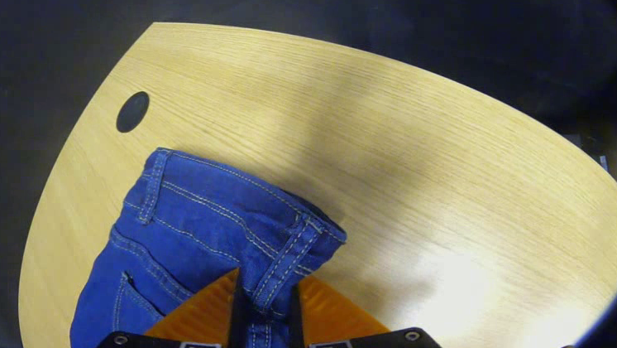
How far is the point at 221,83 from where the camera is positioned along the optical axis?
20.8 cm

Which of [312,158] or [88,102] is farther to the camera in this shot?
[88,102]

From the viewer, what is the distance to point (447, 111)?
0.503 feet

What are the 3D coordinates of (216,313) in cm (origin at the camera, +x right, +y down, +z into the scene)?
(-3.4, 6.5, 8.9)

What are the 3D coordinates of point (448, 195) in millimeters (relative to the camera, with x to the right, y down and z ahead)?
(82, 15, 138)

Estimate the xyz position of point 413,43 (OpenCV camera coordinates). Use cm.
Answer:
(26.9, -34.5, 53.5)

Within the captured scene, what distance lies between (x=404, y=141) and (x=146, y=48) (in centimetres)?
34.5

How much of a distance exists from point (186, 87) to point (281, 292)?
214 millimetres

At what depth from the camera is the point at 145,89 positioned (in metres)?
0.239

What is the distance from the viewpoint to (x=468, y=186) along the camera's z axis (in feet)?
0.449

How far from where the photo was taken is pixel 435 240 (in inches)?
5.24

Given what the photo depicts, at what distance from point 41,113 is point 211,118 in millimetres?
272

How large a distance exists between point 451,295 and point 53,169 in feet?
1.617

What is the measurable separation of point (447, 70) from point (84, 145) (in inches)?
31.04

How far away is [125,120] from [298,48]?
0.659 ft

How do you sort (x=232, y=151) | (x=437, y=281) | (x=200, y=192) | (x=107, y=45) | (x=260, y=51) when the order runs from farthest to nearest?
(x=107, y=45) → (x=260, y=51) → (x=232, y=151) → (x=200, y=192) → (x=437, y=281)

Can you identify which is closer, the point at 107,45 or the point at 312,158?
the point at 312,158

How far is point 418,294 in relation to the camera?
0.125 metres

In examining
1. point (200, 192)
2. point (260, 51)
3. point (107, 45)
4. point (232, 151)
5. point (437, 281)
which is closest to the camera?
point (437, 281)

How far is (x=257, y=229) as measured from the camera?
13.8 cm

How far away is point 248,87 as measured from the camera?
198 mm

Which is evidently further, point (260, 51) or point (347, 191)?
point (260, 51)

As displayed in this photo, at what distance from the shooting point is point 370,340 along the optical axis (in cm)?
6.9
